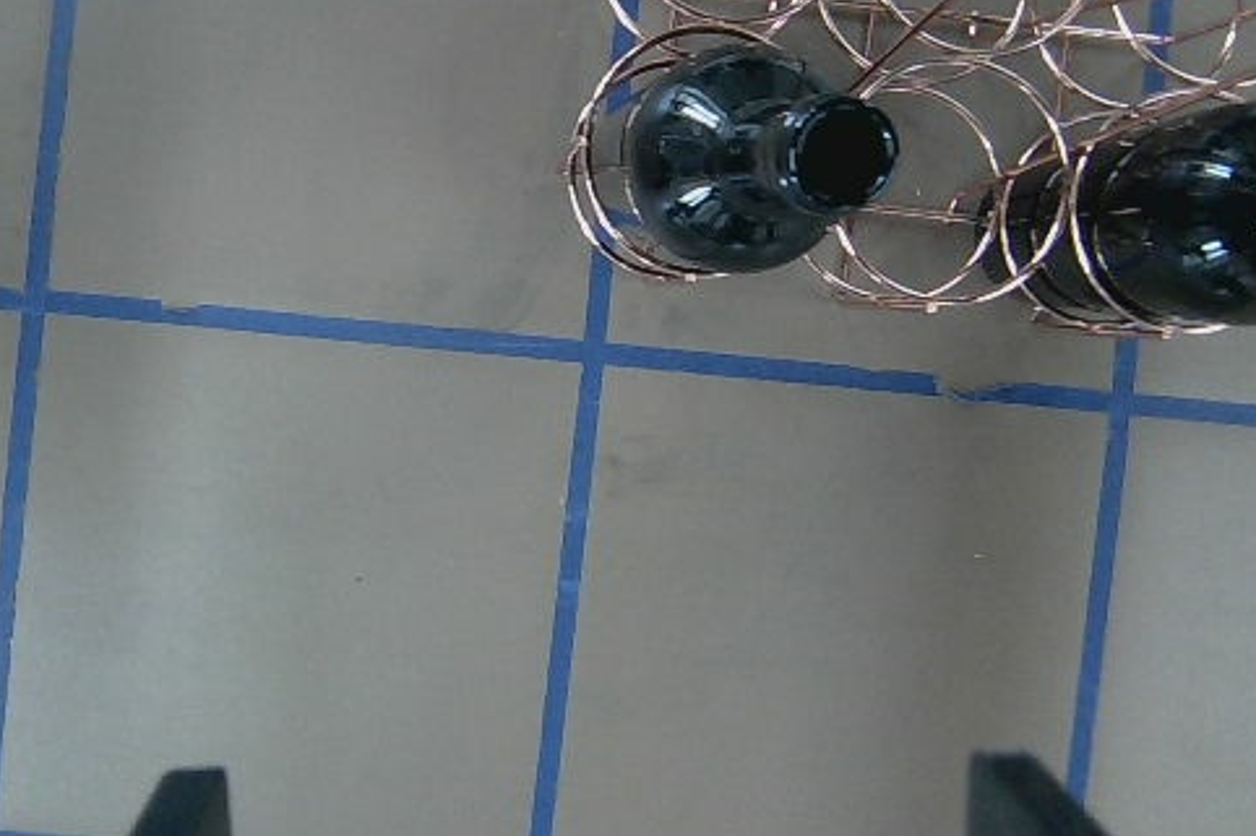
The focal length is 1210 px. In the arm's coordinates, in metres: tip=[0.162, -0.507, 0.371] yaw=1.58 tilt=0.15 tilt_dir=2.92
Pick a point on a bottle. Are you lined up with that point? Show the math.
Bottle: at (793, 170)
Where the gripper would land: (503, 503)
Offset right in the image ≈ 0.061 m
Offset up in the image ≈ 0.099 m
Image right, in the arm's axes = (cos(yaw), sin(yaw)) = (cos(1.58), sin(1.58)) = (-0.009, 1.000)
Image up, in the arm's axes = (-sin(yaw), cos(yaw)) = (-1.000, -0.009)
Move = offset right * image right + offset up * image up = 0.061 * (-0.009, 1.000) + 0.099 * (-1.000, -0.009) = (-0.100, 0.060) m
Goal = tip + move = (0.162, -0.507) + (-0.100, 0.060) = (0.062, -0.447) m
Length of the move = sqrt((-0.100)^2 + 0.060^2) = 0.117 m
Lined up (within 0.02 m)? 0.117 >= 0.02, so no
